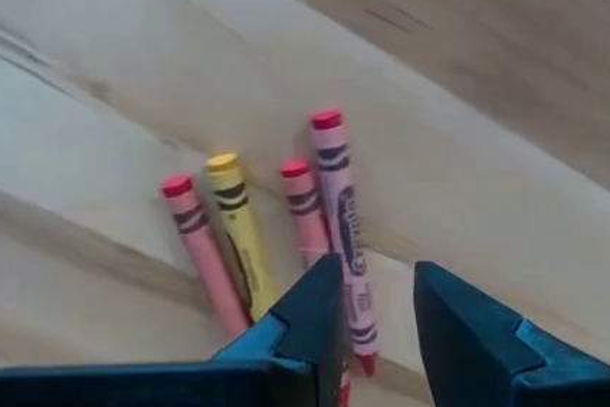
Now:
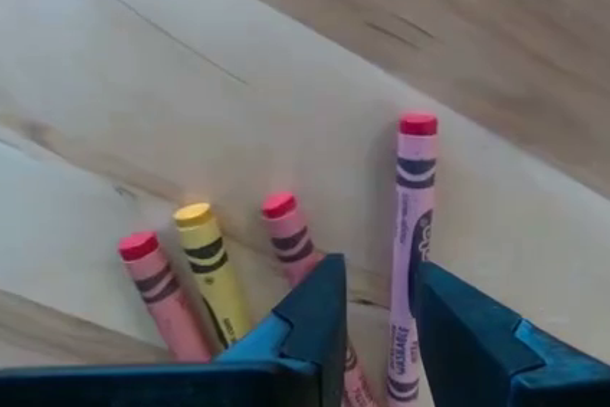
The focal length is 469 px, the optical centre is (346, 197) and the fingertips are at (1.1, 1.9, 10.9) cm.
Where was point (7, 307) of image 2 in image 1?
[70, 233]
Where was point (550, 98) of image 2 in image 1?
[521, 78]
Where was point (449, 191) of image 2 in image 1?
[434, 154]
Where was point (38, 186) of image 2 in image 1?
[98, 135]
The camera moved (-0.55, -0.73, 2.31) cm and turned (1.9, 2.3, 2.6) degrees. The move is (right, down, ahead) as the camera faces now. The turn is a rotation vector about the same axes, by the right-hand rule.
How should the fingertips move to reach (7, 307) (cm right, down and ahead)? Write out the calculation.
Match in image 1: (70, 233)
Lens distortion: small
With the camera's turn undone = (70, 233) rotated by (-1.9, -2.3, -2.6) degrees = (45, 263)
Shift in y = 263 − 307 = -44 px
Pixels from centre = 263 − 197 = 66 px
Depth = (focal length × move down − pixels from centre × move ahead) / shift = (469 × (-0.73) − 66 × 2.31) / (-44) = (-342.37 − 152.46) / (-44) = -494.83 / (-44) = 11.2 cm
Right of the camera = (x − centre x) × depth / focal length = (7 − 346) × 11.2 / 469 = -8.1 cm
Down from the camera = (y − centre y) × depth / focal length = (307 − 197) × 11.2 / 469 = 2.6 cm
From the fingertips = (right, down, depth) − fingertips = (-8.1, 2.6, 11.2) − (1.1, 1.9, 10.9) = (-9.2, 0.7, 0.3) cm
Between the fingers? no
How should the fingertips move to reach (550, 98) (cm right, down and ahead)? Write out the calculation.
Match in image 1: (521, 78)
Lens distortion: small
With the camera's turn undone = (521, 78) rotated by (-1.9, -2.3, -2.6) degrees = (493, 89)
Shift in x = 493 − 550 = -57 px
Pixels from centre = 493 − 346 = 147 px
Depth = (focal length × move right − pixels from centre × move ahead) / shift = (469 × (-0.55) − 147 × 2.31) / (-57) = (-257.95 − 339.57) / (-57) = -597.52 / (-57) = 10.5 cm
Right of the camera = (x − centre x) × depth / focal length = (550 − 346) × 10.5 / 469 = 4.6 cm
Down from the camera = (y − centre y) × depth / focal length = (98 − 197) × 10.5 / 469 = -2.2 cm
From the fingertips = (right, down, depth) − fingertips = (4.6, -2.2, 10.5) − (1.1, 1.9, 10.9) = (3.5, -4.1, -0.4) cm
Between the fingers? no
